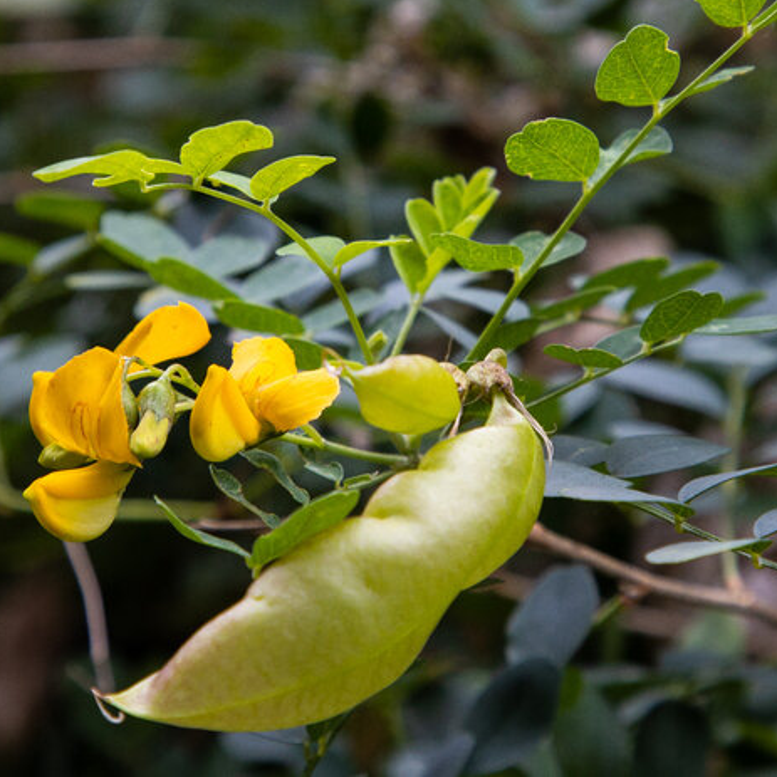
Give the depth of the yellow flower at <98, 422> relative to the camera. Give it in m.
0.152
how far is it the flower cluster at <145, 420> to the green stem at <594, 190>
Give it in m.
0.058
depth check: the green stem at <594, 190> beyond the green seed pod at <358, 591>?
yep
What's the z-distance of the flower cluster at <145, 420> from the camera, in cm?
15.1
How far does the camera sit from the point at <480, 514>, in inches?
5.7
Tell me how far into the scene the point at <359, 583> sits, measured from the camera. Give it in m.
0.142
